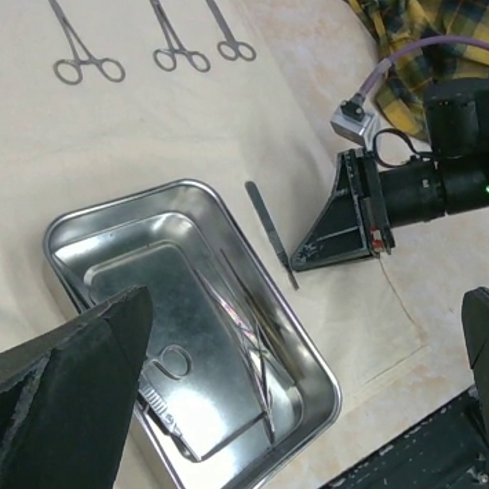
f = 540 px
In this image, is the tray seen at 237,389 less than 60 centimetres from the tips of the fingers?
yes
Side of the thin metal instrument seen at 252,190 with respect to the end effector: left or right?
Left, as far as I can tell.
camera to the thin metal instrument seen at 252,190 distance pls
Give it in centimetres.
Its depth is about 56.0 centimetres.
